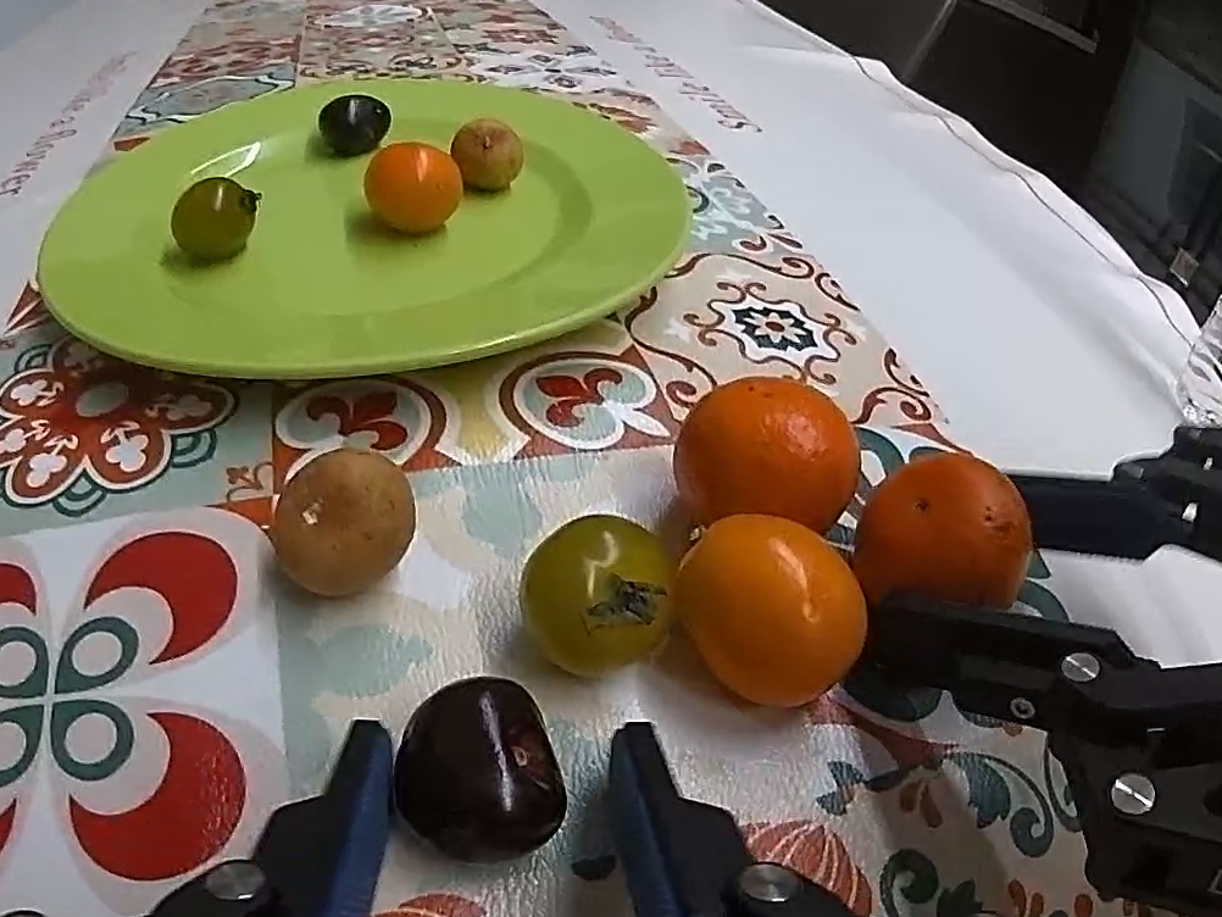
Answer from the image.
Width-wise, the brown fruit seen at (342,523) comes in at 1.1 inches.
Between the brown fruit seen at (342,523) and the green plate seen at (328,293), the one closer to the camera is the brown fruit.
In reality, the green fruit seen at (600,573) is 1.1 inches wide.
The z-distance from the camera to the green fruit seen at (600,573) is 5.0 inches.
